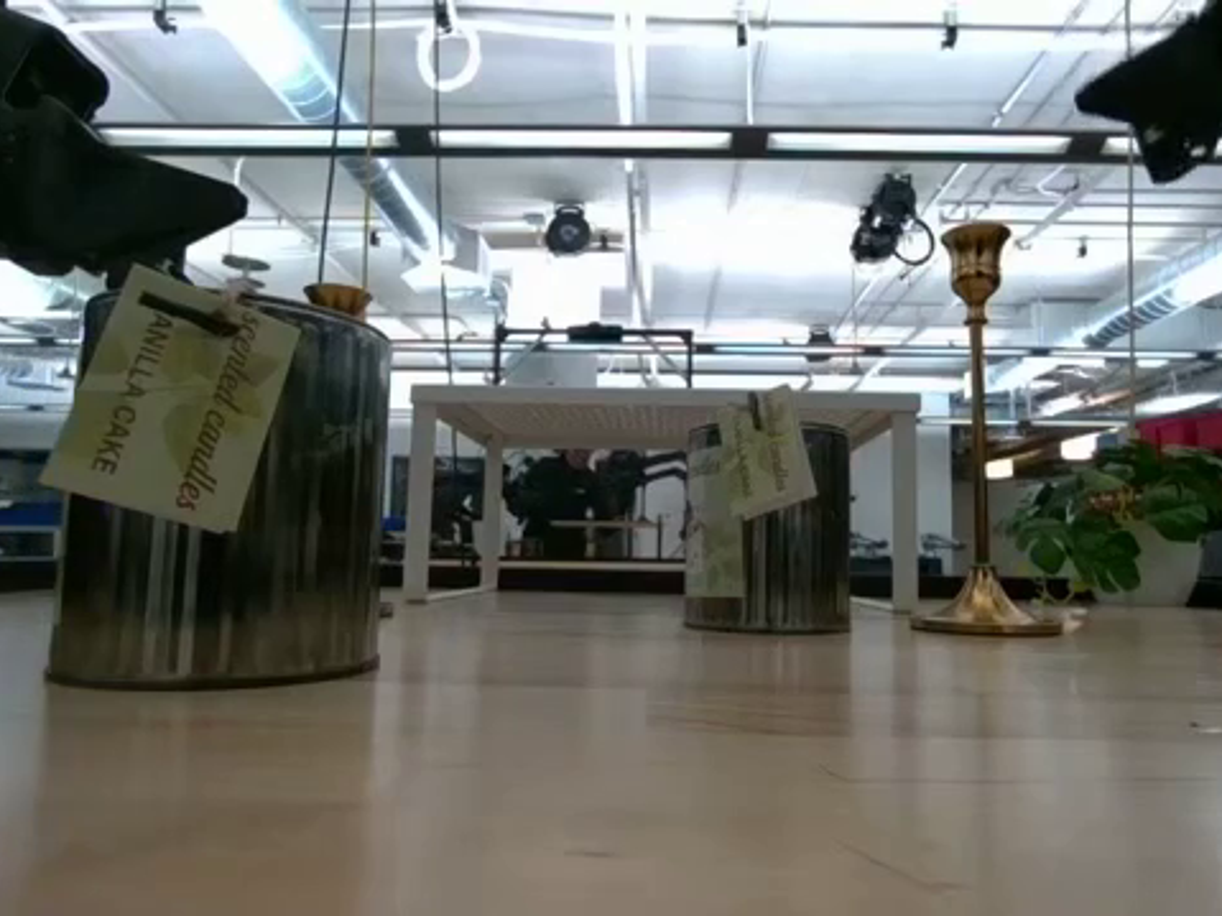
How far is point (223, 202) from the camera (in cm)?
37.5
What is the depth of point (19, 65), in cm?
37.2
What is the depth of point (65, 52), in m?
0.391
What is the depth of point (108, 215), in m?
0.360
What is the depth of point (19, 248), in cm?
37.6
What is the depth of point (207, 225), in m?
0.386
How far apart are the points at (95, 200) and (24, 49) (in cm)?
7.9
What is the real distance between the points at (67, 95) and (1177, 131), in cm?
53.9
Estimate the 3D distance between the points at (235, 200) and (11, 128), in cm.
8.6
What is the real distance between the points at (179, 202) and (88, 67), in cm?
10.9
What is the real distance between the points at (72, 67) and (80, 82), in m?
0.008
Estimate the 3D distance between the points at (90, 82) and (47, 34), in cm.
3.2
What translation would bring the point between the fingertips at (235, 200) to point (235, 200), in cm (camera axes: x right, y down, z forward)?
-0.2, -0.1, 0.4
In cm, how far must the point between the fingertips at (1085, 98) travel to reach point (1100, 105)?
0.9
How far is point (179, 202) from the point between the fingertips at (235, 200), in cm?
2.3
